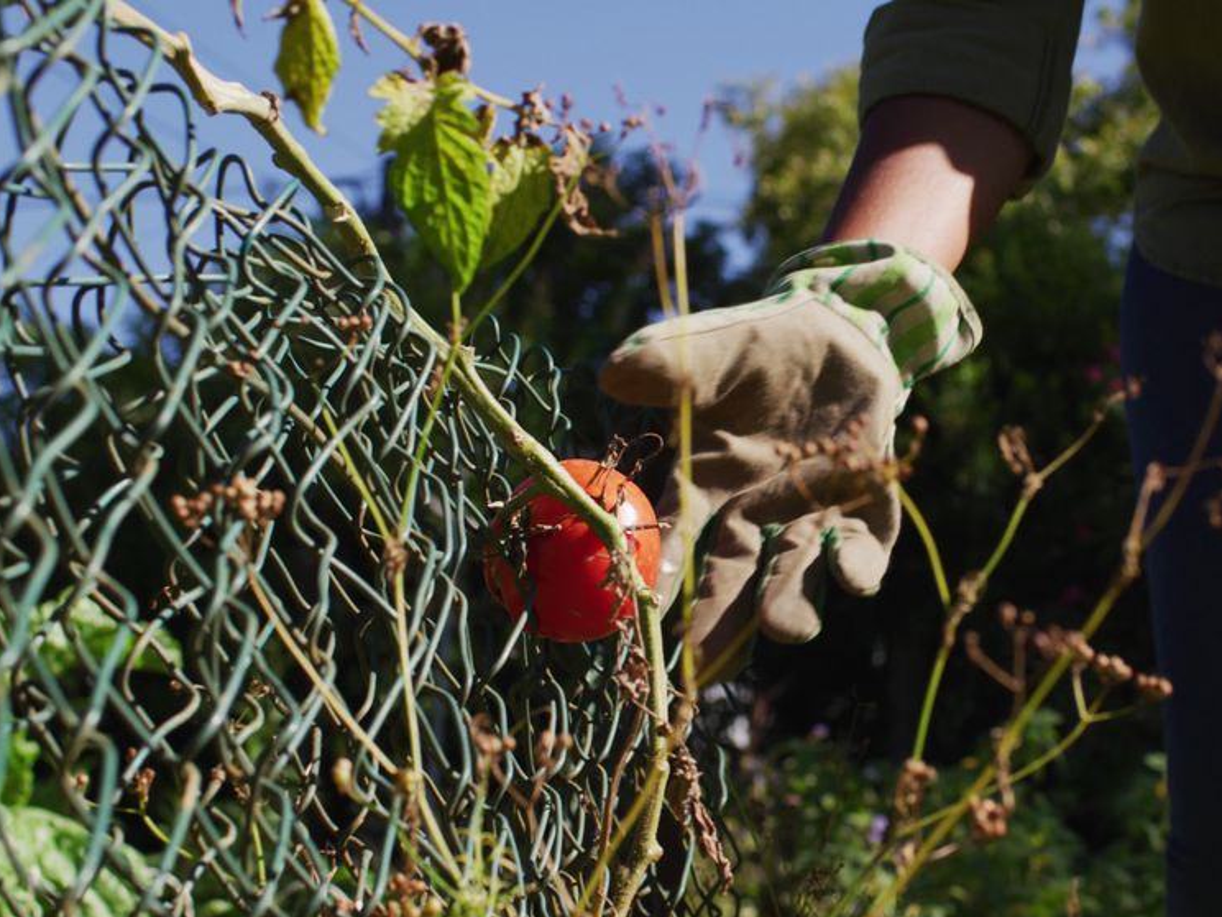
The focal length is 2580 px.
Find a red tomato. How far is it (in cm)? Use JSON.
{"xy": [575, 557], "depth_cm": 107.3}
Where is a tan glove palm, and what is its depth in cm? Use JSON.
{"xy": [794, 429], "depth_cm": 116.8}
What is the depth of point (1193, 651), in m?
1.408
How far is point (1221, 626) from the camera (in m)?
1.392
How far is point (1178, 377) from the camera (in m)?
1.435
